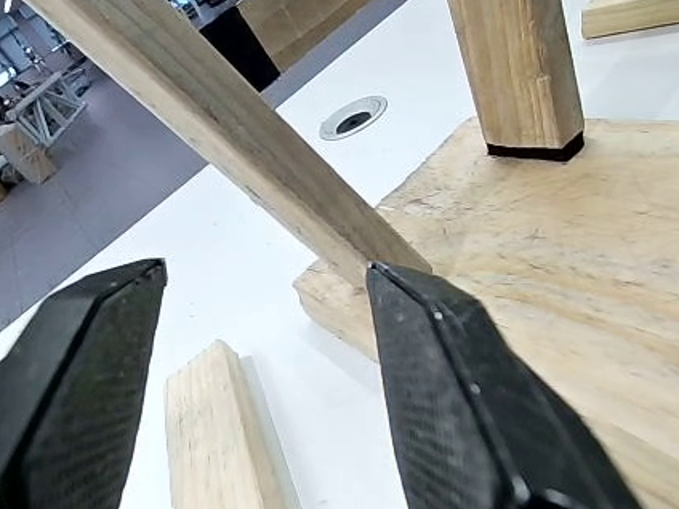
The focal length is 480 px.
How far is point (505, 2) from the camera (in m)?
0.180
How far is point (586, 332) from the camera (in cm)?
14.0
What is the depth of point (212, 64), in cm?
12.9
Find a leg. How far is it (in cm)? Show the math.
Position in the image: (223, 482)
Endpoints: (171, 500), (275, 472)
Size in pixels = sqrt((275 - 171)^2 + (500 - 472)^2) = 108 px
Physical size: about 3.8 cm
Distance = focal length * physical size / size in pixels = 480 * 3.8 / 108 = 16.9 cm
